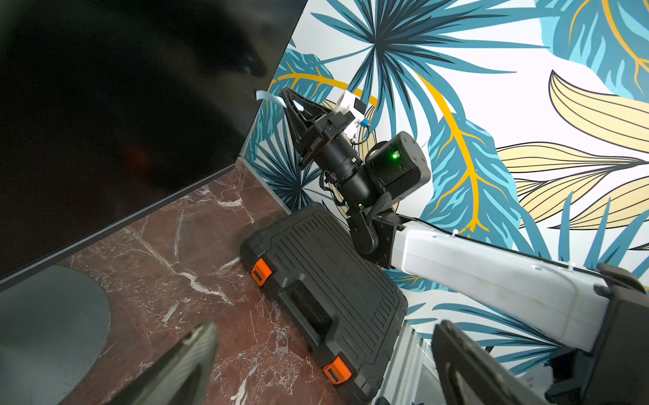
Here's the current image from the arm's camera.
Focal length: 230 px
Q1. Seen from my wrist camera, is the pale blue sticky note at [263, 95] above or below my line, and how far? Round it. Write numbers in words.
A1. seven centimetres up

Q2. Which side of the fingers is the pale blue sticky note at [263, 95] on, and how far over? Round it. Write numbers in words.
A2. nine centimetres to the left

